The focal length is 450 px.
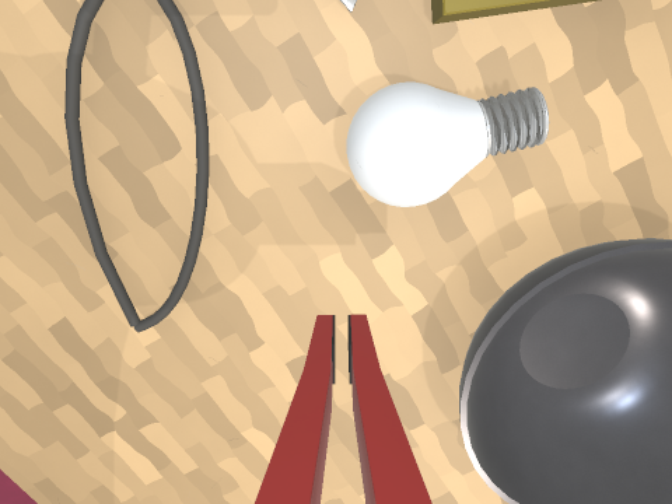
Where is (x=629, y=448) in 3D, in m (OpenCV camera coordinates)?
(0.169, 0.113, 0.255)

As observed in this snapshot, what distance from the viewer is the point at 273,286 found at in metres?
0.253

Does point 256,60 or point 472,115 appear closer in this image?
point 472,115

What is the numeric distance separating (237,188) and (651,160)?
0.702 feet

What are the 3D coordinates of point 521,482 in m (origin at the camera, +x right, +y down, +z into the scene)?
(0.101, 0.125, 0.242)

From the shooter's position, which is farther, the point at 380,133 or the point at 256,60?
the point at 256,60

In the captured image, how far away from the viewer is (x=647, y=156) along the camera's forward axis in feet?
0.741

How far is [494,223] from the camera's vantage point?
239mm

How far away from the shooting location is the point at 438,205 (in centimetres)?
23.6

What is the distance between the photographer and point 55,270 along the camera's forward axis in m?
0.252

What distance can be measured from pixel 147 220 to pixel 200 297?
0.051m

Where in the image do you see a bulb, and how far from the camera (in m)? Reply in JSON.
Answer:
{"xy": [436, 137], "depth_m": 0.174}

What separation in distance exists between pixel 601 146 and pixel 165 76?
0.219m

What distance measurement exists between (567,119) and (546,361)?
137 mm

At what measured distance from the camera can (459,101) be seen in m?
0.184

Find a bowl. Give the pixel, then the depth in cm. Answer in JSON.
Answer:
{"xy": [629, 375], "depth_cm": 26.2}

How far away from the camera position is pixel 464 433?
0.214 meters

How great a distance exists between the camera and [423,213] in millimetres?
238
